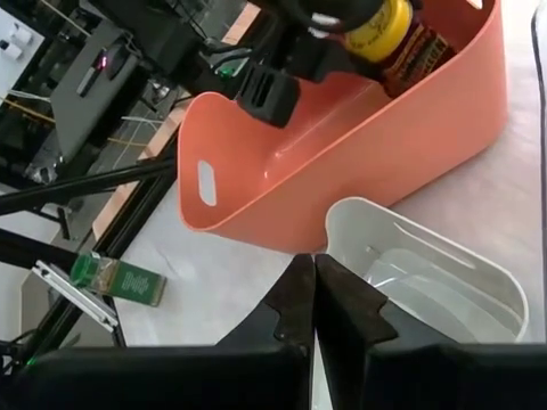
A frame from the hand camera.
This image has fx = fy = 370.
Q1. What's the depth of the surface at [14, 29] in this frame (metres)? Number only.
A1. 2.801

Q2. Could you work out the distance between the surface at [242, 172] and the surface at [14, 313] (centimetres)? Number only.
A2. 356.9

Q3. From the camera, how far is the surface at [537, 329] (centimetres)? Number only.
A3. 22.2

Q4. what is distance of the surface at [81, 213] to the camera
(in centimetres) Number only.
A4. 327.5

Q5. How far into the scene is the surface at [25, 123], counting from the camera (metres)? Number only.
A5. 3.021

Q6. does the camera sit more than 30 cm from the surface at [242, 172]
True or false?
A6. true

